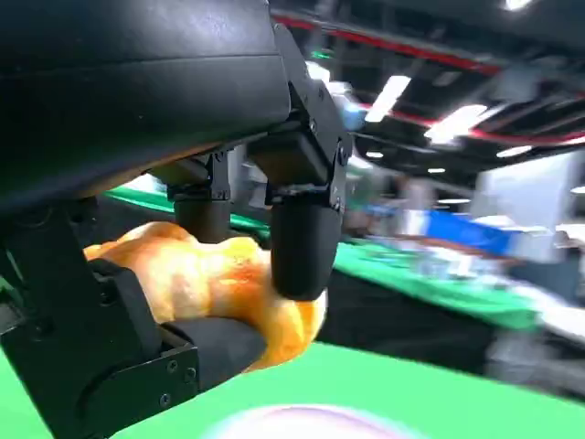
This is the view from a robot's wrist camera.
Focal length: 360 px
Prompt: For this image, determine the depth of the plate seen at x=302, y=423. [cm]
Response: 26.6

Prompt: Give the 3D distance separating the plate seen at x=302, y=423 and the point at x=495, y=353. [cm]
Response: 74.9

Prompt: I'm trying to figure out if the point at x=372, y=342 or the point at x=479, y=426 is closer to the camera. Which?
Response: point at x=479, y=426

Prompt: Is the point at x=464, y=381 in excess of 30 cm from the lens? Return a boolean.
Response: true

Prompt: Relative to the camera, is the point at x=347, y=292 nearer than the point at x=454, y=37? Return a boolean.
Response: true

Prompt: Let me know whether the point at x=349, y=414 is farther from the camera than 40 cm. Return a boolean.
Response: false

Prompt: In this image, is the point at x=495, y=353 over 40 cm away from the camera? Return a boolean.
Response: true

